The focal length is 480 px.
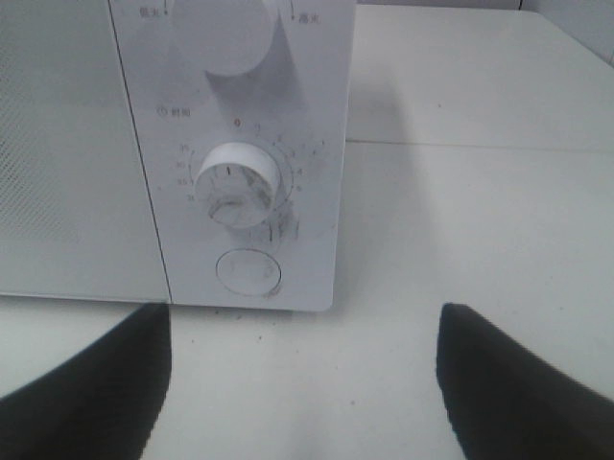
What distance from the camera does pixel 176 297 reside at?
0.28 metres

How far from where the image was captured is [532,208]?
0.41 m

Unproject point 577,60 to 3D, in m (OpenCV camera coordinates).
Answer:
(0.410, -0.229, 0.735)

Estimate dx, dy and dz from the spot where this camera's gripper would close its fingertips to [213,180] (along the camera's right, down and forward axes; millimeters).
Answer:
(-41, -45, 88)

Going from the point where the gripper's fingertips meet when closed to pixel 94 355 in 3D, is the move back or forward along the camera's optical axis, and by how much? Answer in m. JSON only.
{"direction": "back", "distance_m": 0.032}

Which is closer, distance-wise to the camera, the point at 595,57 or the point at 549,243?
the point at 549,243

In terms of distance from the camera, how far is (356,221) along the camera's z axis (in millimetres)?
383

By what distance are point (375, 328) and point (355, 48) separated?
22.12 inches

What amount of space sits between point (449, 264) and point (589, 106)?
376 millimetres

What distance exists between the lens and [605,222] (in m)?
0.39

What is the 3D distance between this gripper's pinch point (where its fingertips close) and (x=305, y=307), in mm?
159

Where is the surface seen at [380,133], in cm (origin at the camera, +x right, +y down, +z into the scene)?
(7.8, -8.3, 51.2)

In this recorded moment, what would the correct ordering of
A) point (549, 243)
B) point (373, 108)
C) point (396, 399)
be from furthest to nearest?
point (373, 108) → point (549, 243) → point (396, 399)

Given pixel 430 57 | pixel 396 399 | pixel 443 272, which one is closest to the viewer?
pixel 396 399

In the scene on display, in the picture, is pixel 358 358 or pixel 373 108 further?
pixel 373 108

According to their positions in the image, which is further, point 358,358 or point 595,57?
point 595,57

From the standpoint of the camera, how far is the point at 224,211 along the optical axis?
21.8 centimetres

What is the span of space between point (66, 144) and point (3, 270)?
0.335 feet

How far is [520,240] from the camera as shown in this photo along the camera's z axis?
14.58 inches

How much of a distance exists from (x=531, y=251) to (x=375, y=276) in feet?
0.41

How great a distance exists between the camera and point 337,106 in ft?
0.67

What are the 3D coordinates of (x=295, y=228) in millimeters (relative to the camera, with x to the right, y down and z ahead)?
(-6, 9, 243)

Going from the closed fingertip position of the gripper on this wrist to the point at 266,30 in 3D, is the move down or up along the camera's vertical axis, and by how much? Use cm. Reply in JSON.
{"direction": "up", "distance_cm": 9.6}

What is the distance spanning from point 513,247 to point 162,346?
0.32m

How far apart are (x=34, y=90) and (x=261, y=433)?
0.624 ft

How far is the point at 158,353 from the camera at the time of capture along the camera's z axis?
10.6 cm

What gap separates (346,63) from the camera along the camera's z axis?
0.19 metres
